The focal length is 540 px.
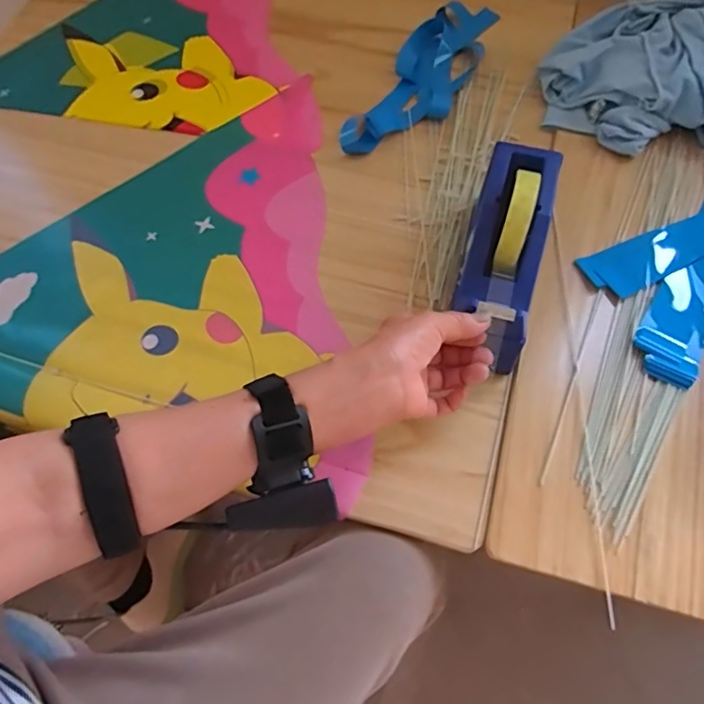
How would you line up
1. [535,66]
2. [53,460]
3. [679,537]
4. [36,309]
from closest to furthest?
[53,460] < [679,537] < [36,309] < [535,66]

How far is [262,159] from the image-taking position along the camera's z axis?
0.642m

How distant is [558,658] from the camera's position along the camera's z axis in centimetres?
84.1

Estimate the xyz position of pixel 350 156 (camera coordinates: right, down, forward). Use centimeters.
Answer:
(-0.2, -23.2, 63.7)

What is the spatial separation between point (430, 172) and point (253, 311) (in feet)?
0.869

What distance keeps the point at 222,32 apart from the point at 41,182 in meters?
0.331

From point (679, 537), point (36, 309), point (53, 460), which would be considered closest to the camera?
point (53, 460)

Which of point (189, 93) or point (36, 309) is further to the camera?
point (189, 93)

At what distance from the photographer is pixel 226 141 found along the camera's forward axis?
0.654 m

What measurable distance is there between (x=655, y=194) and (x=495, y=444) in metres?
0.343

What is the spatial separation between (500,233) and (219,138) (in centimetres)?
38.2

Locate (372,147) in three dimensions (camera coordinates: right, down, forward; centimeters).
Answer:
(2.4, -24.6, 64.2)

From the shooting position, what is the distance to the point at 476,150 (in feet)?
2.073

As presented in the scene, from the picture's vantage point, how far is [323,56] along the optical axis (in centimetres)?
70.8

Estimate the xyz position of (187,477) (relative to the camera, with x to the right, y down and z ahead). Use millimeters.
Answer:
(-94, 71, 307)

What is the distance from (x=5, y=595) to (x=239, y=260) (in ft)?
1.255

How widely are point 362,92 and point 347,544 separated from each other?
0.537 meters

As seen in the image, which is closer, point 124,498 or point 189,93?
point 124,498

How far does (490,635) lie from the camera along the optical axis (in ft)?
2.796

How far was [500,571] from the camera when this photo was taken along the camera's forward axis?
866 mm

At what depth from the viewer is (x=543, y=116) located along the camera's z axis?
655mm

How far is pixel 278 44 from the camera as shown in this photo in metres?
0.729
